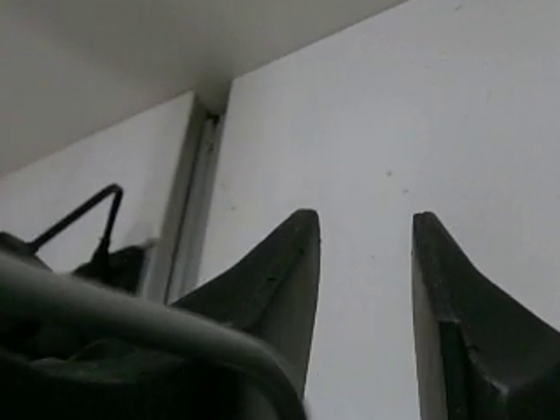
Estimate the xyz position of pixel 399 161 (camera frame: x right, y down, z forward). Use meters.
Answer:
(0.087, -0.035, 0.492)

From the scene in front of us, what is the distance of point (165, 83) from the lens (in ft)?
2.331

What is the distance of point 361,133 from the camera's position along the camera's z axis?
0.536m

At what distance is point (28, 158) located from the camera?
2.608ft

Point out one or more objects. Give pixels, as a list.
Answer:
- grey cable [76,293]

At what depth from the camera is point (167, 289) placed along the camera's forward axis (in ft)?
1.866

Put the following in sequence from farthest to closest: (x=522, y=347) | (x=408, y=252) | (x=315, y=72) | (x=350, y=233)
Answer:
1. (x=315, y=72)
2. (x=350, y=233)
3. (x=408, y=252)
4. (x=522, y=347)

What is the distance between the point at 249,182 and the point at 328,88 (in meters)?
0.110

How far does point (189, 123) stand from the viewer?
0.682 meters

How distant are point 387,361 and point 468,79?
23.0 centimetres

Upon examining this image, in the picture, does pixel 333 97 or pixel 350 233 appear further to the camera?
pixel 333 97

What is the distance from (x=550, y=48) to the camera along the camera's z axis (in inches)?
18.79

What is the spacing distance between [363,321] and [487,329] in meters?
0.347

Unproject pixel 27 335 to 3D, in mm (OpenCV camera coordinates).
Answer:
(-156, 77, 469)

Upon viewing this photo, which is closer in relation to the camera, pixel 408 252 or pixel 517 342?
pixel 517 342

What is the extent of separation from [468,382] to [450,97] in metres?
0.467

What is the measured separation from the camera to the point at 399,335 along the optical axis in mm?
403

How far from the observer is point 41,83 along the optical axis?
2.361 ft
